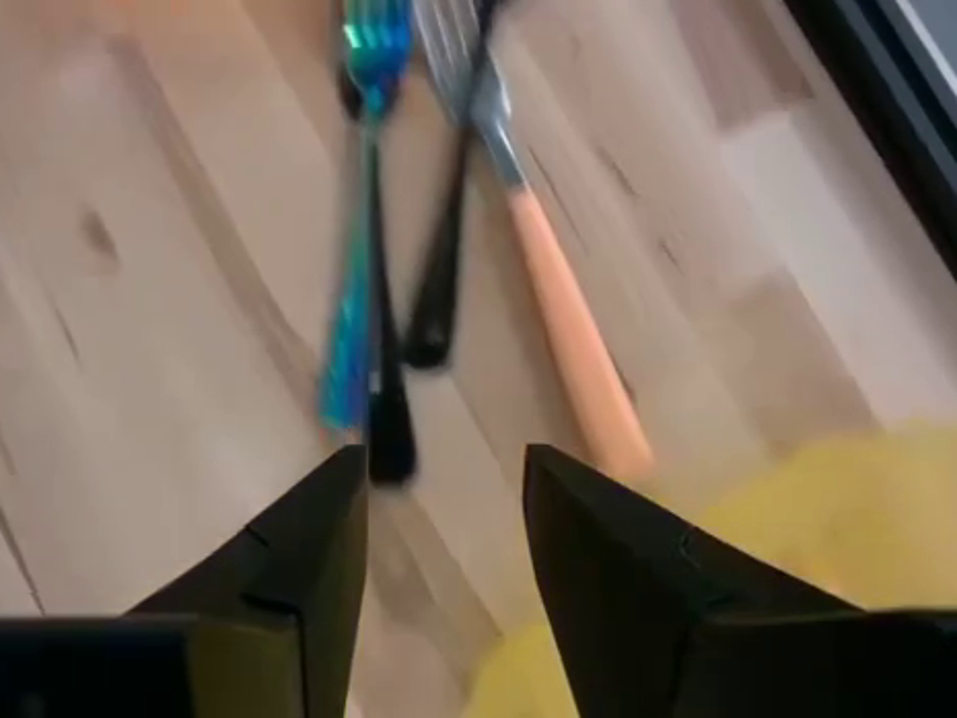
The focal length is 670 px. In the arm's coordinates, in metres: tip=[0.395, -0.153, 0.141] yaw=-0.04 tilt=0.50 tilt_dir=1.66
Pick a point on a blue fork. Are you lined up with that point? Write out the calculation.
Blue fork: at (359, 227)
Spot straight below the gripper: (454, 469)
Gap right in the image ≈ -0.036 m
Gap up in the image ≈ 0.091 m
Image right, in the arm's axes = (cos(yaw), sin(yaw)) = (cos(-0.04), sin(-0.04)) = (0.999, -0.040)
Image up, in the arm's axes = (-sin(yaw), cos(yaw)) = (0.040, 0.999)
Move = gap right · image right + gap up · image up = -0.036 · (0.999, -0.040) + 0.091 · (0.040, 0.999) = (-0.032, 0.092) m
New position = tip + move = (0.395, -0.153) + (-0.032, 0.092) = (0.363, -0.061) m
Distance to move = √((-0.032)² + 0.092²) = 0.097 m
Lined up (within 0.02 m)? 0.097 ≥ 0.02, so no
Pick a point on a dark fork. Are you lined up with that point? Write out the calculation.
Dark fork: at (433, 268)
Spot straight below the gripper: (454, 469)
Gap right in the image ≈ -0.008 m
Gap up in the image ≈ 0.075 m
Image right, in the arm's axes = (cos(yaw), sin(yaw)) = (cos(-0.04), sin(-0.04)) = (0.999, -0.040)
Image up, in the arm's axes = (-sin(yaw), cos(yaw)) = (0.040, 0.999)
Move = gap right · image right + gap up · image up = -0.008 · (0.999, -0.040) + 0.075 · (0.040, 0.999) = (-0.005, 0.075) m
New position = tip + move = (0.395, -0.153) + (-0.005, 0.075) = (0.390, -0.078) m
Distance to move = √((-0.005)² + 0.075²) = 0.075 m
Lined up (within 0.02 m)? 0.075 ≥ 0.02, so no
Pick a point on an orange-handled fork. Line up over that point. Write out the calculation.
Orange-handled fork: at (554, 289)
Spot straight below the gripper: (454, 469)
Gap right in the image ≈ 0.037 m
Gap up in the image ≈ 0.067 m
Image right, in the arm's axes = (cos(yaw), sin(yaw)) = (cos(-0.04), sin(-0.04)) = (0.999, -0.040)
Image up, in the arm's axes = (-sin(yaw), cos(yaw)) = (0.040, 0.999)
Move = gap right · image right + gap up · image up = 0.037 · (0.999, -0.040) + 0.067 · (0.040, 0.999) = (0.040, 0.065) m
New position = tip + move = (0.395, -0.153) + (0.040, 0.065) = (0.435, -0.088) m
Distance to move = √(0.040² + 0.065²) = 0.076 m
Already lined up (within 0.02 m)? 0.076 ≥ 0.02, so no
